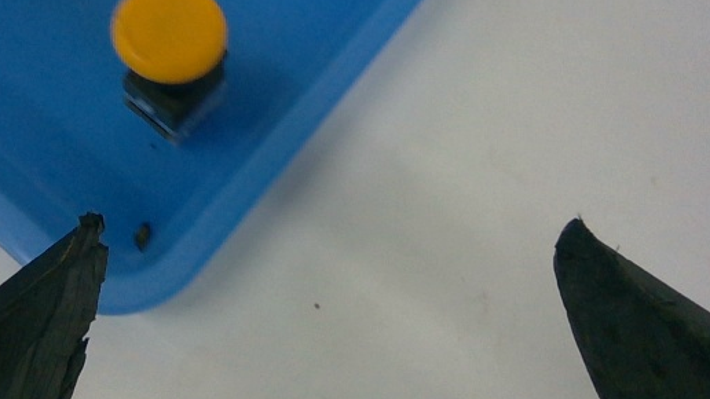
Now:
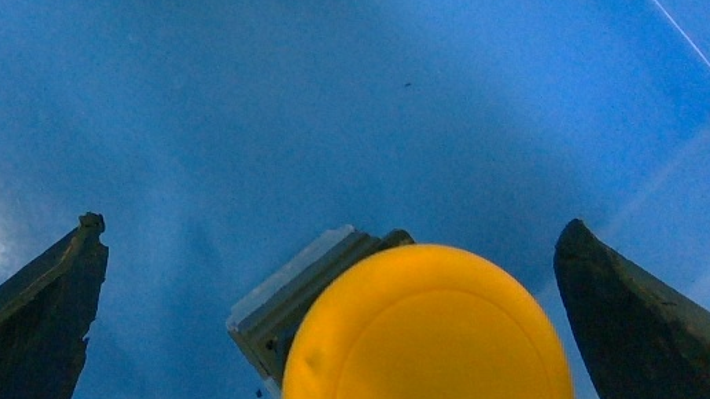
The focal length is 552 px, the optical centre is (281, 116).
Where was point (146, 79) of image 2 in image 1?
[63, 6]
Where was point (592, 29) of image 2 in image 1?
out of view
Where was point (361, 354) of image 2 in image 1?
[138, 15]
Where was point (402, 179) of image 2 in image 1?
hidden
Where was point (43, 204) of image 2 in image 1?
[20, 74]
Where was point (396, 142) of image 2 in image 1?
hidden
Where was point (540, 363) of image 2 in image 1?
[208, 9]
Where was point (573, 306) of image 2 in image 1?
on the gripper
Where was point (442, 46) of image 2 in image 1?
out of view
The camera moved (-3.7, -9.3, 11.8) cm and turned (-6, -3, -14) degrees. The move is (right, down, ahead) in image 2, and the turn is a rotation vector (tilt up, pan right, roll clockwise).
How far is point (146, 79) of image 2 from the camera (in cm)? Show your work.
Same point in image 1: (63, 6)
Lens distortion: small
Corrected for the turn = (63, 6) rotated by (6, 3, 14) degrees = (130, -100)
Disparity in y = -100 - 79 = -179 px
Pixels from centre = -100 - 116 = -216 px
Depth = (focal length × move down - pixels from centre × move ahead) / disparity = (552 × (-9.3) - (-216) × 11.8) / (-179) = (-5133.6 - (-2548.8)) / (-179) = -2584.8 / (-179) = 14.4 cm
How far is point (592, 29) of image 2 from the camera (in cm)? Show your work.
Same point in image 1: out of view, so can't triangulate
Depth ≈ 17.1 cm
